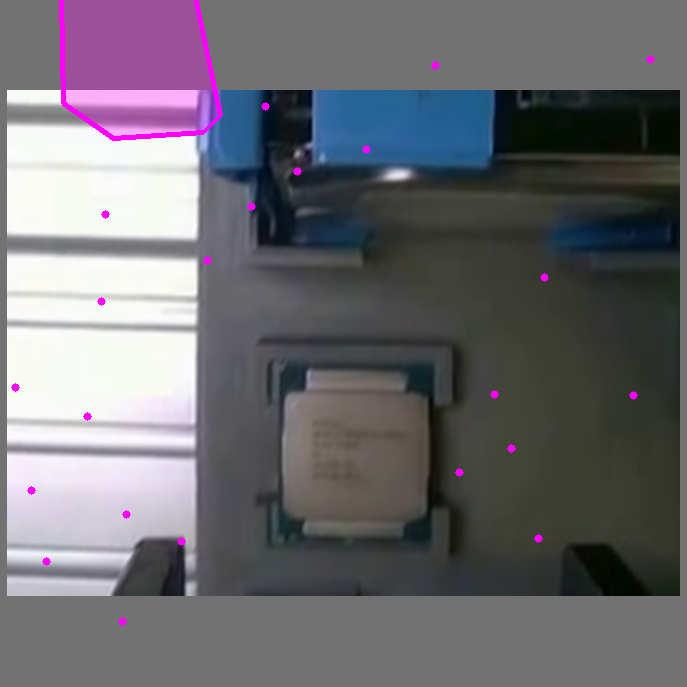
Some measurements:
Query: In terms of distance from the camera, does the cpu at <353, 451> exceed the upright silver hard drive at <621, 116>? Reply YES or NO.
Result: YES.
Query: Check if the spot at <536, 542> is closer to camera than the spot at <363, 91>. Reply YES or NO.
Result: NO.
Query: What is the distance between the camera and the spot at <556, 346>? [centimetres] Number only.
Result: 29.9
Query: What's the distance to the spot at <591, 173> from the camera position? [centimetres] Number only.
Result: 15.0
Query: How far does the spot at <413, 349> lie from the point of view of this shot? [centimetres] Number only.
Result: 28.9
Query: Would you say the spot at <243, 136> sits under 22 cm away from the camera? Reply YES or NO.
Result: YES.
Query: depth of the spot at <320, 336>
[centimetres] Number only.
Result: 29.6
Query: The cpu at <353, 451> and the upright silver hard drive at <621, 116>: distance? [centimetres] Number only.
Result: 16.1
